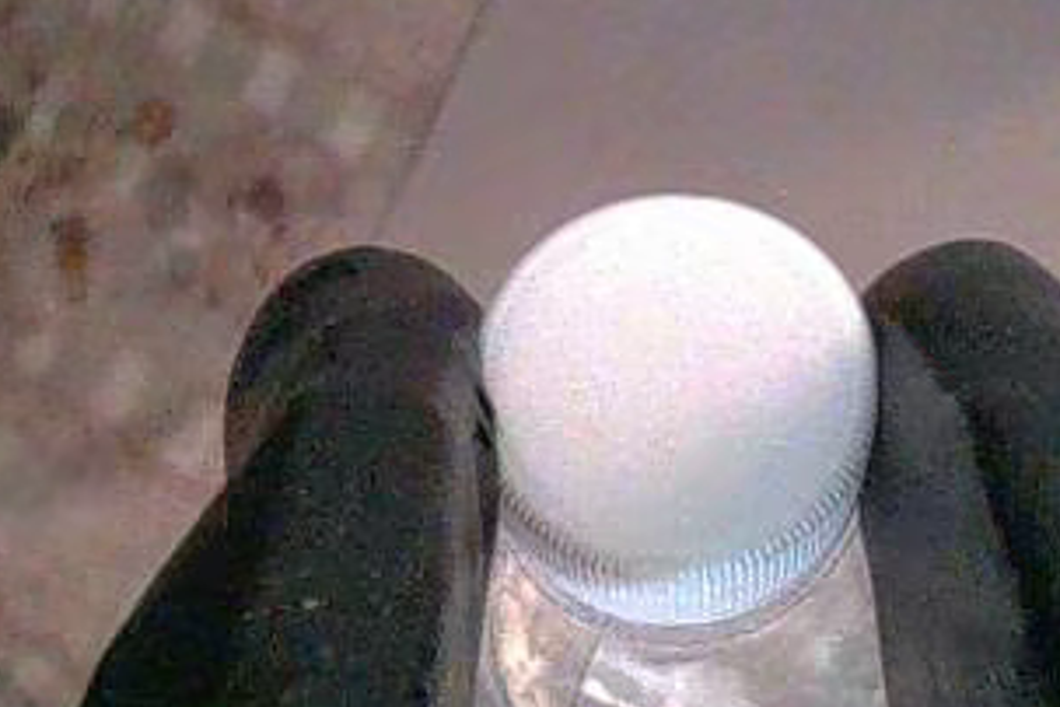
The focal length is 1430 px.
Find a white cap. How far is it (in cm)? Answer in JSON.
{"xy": [676, 341], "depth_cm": 9.3}
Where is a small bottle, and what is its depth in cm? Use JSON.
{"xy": [683, 663], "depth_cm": 10.4}
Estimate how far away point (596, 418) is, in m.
0.091
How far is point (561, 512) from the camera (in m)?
0.089
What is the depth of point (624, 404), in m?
0.091
